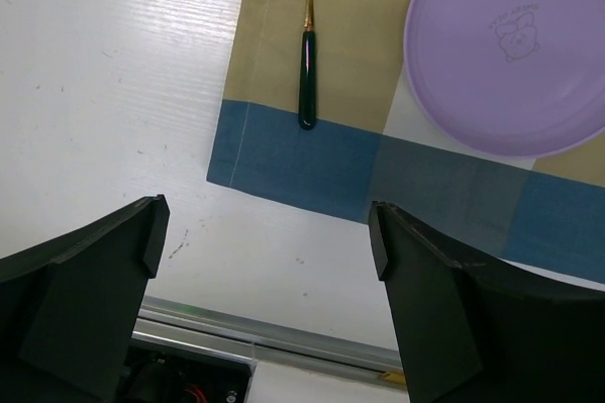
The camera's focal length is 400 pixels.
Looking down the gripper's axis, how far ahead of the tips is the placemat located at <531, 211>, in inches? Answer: The along-axis distance from the fingertips to the placemat located at <531, 211> works out to 4.6 inches.
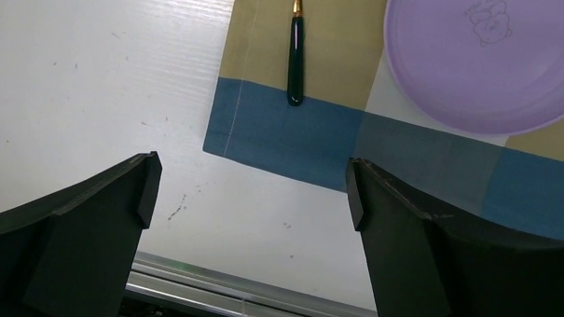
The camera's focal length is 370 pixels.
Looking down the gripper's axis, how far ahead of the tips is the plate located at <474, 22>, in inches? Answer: The along-axis distance from the fingertips to the plate located at <474, 22> works out to 7.6 inches.
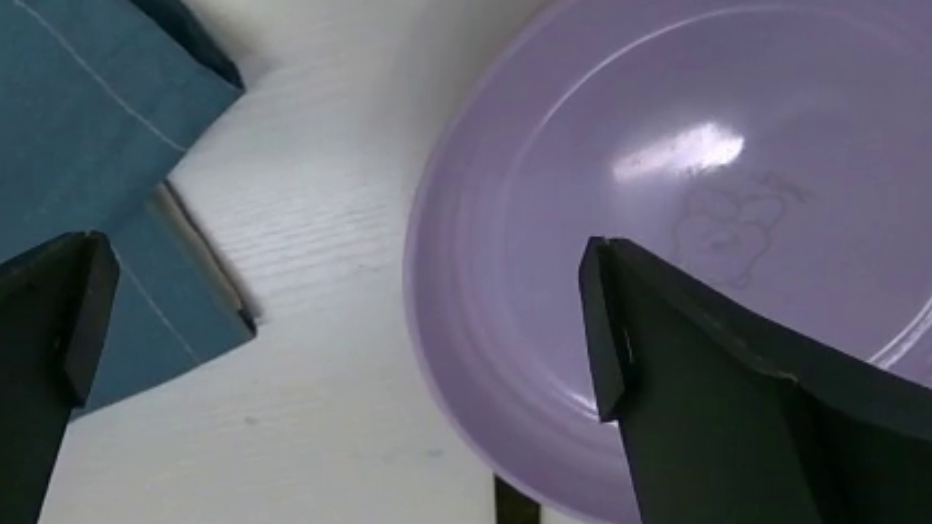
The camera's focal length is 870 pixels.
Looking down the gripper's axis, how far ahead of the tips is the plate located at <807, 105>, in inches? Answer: The along-axis distance from the fingertips to the plate located at <807, 105> works out to 3.4 inches.
